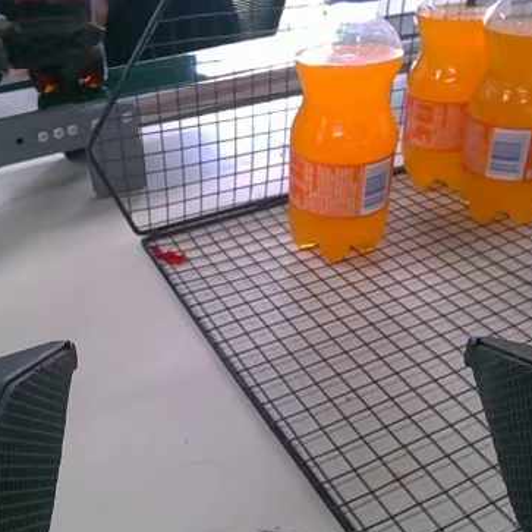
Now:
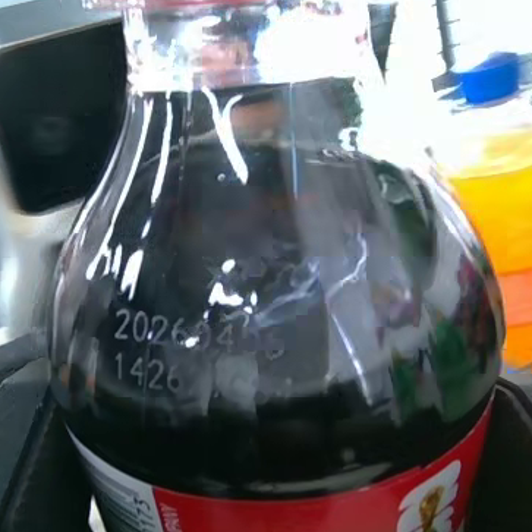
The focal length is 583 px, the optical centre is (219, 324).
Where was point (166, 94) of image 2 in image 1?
out of view
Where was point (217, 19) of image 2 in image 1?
out of view
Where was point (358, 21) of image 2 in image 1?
out of view
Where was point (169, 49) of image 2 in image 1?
out of view
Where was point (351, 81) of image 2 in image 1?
out of view
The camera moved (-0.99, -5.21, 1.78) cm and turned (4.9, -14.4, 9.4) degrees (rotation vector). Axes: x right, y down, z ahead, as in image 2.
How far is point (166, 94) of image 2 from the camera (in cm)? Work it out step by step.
Match in image 1: out of view, so can't triangulate
Depth by eye ~ 6.5 cm
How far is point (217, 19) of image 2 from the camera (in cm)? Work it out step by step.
Match in image 1: out of view, so can't triangulate
Depth by eye ~ 6.0 cm
